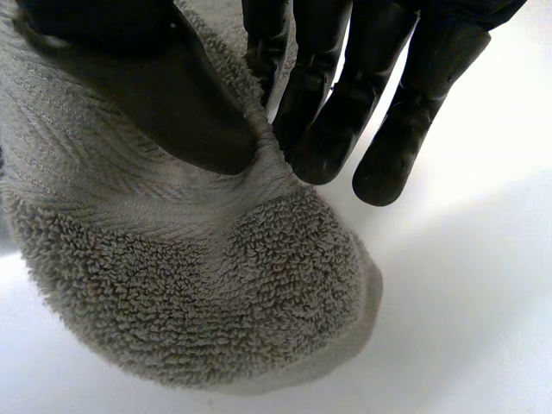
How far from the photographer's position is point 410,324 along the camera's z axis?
0.238m

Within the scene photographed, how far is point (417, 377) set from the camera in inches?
8.99

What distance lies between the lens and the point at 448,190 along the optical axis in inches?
10.75

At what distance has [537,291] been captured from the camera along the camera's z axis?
0.250 m

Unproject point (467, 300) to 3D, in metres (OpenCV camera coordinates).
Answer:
(0.141, 0.070, 0.245)

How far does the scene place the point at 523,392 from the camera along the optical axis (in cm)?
22.7

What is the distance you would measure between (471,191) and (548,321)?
0.106 m

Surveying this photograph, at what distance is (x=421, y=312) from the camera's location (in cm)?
24.1

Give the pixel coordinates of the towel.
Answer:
(191,285)

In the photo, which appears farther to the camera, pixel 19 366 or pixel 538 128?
pixel 538 128

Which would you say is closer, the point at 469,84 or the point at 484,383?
the point at 484,383

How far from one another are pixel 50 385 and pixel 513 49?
1.616ft

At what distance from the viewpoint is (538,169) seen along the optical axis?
0.286 m

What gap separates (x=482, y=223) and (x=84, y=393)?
1.007ft

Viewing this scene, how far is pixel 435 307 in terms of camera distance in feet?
0.794

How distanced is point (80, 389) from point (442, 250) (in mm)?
267

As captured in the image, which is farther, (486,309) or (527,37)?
(527,37)

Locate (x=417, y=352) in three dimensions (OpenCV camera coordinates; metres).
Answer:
(0.100, 0.102, 0.233)
